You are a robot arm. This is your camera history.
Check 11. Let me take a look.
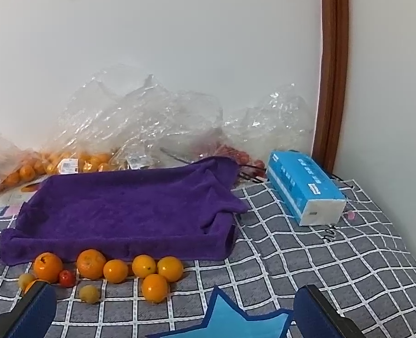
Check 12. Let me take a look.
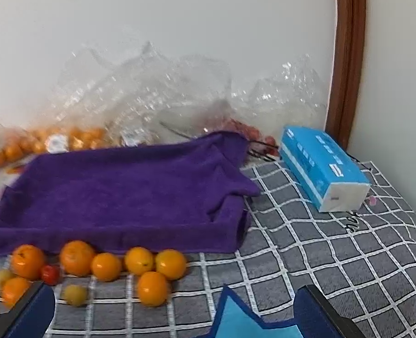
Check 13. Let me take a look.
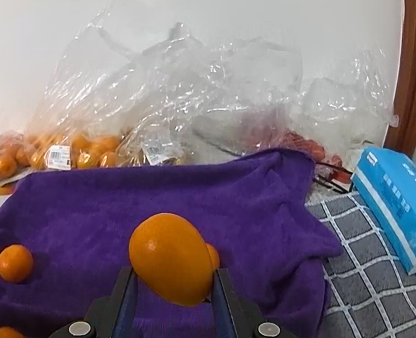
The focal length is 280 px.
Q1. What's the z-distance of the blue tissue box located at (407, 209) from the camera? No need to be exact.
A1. ~10 inches

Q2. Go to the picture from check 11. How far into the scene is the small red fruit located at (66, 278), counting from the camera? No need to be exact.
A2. ~12 inches

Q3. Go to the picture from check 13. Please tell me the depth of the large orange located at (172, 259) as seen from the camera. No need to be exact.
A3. ~4 inches

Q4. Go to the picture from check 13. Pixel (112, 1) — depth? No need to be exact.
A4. ~15 inches

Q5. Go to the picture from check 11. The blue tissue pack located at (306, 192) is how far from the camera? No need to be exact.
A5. ~17 inches

